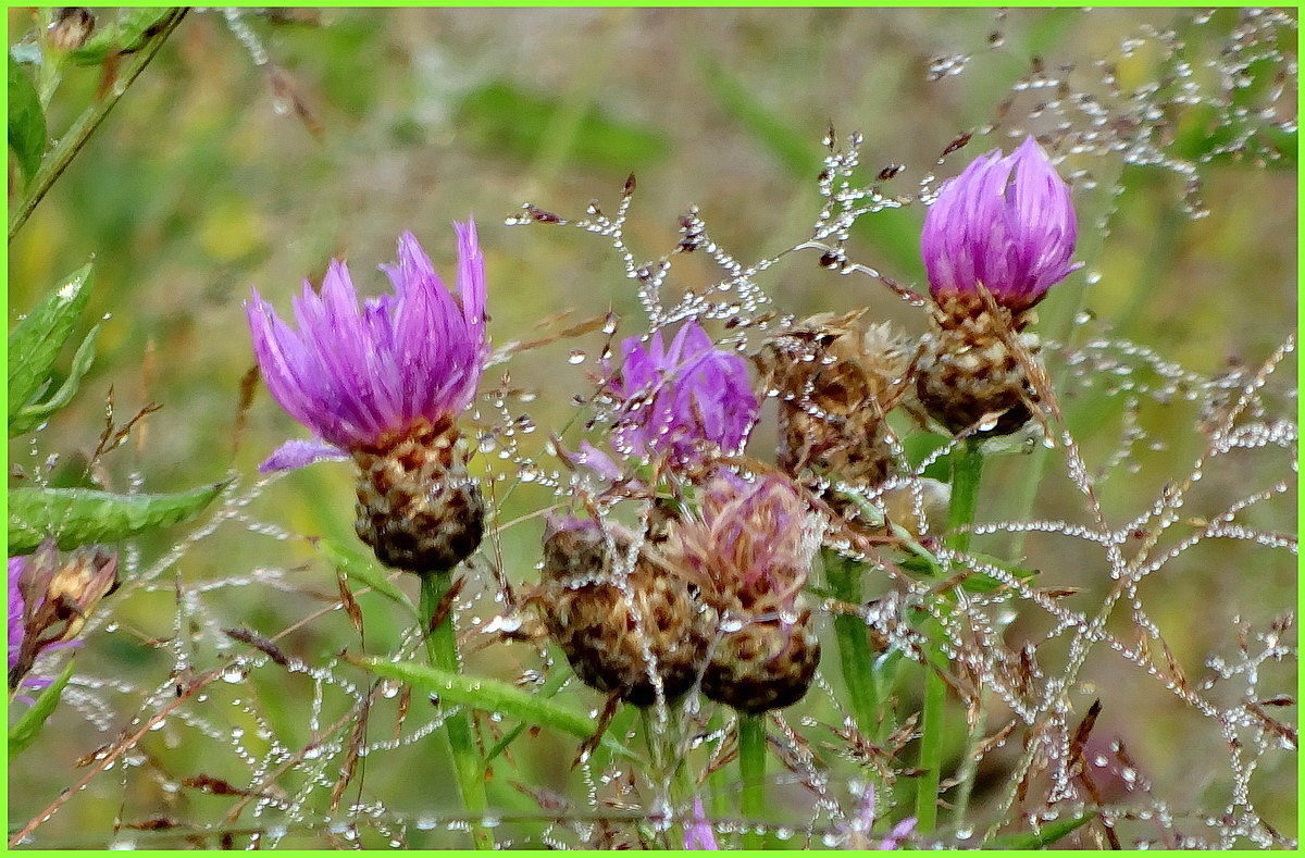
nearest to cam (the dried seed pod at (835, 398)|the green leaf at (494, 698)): green leaf
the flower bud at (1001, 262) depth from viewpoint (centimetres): 18.3
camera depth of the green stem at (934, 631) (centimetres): 18.1
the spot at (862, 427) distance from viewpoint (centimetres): 18.3
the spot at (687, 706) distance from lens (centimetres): 17.0
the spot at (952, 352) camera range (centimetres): 18.3
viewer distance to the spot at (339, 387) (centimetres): 17.4
